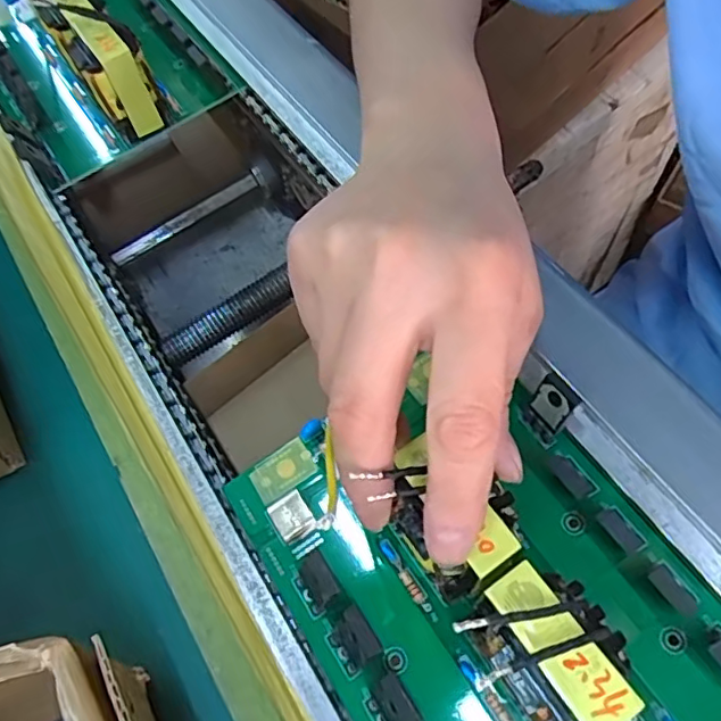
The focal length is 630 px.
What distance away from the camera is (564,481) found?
241mm

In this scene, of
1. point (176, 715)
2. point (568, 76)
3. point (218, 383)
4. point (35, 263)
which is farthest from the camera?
point (568, 76)

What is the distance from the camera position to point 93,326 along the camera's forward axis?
28.2 centimetres

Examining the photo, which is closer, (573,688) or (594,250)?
(573,688)

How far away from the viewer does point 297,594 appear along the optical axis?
23.3 cm

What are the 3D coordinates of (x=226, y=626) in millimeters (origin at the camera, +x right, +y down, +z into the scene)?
(-45, 89, 216)

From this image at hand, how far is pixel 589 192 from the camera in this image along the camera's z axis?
2.575 feet

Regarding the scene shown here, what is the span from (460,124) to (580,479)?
0.449 feet

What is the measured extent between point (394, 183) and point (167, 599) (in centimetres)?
16.0

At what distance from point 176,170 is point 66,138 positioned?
135 mm

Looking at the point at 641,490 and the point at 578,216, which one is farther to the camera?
the point at 578,216

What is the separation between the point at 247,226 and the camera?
1.457 feet

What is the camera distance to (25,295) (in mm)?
291

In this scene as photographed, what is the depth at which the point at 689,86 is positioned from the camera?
23.0cm

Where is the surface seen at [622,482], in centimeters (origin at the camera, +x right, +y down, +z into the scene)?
(9.5, 4.4, 23.3)

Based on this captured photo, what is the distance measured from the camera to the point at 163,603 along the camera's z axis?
0.730 feet

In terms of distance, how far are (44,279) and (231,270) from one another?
0.501ft

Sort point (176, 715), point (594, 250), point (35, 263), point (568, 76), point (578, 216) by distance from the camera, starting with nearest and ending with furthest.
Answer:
point (176, 715) < point (35, 263) < point (568, 76) < point (578, 216) < point (594, 250)

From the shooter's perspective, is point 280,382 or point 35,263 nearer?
point 35,263

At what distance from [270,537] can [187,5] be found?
0.331 meters

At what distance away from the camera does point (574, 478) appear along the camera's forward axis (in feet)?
0.790

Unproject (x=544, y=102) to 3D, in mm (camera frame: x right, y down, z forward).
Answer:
(161, -227, 549)

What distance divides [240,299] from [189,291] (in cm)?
7.2
